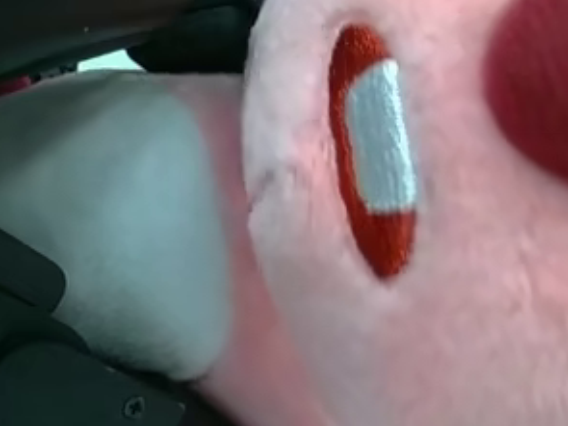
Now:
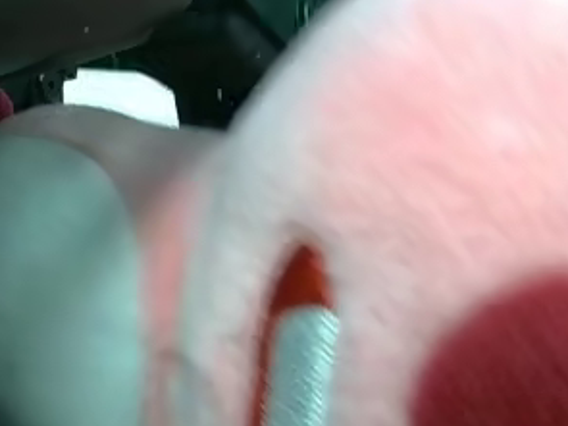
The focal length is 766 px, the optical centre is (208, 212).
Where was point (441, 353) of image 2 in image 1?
moved
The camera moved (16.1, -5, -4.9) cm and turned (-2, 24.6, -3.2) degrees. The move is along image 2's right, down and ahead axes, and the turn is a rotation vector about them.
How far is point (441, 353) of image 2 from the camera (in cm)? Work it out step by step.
In image 1: it moved, so can't triangulate
Depth ≈ 6.2 cm
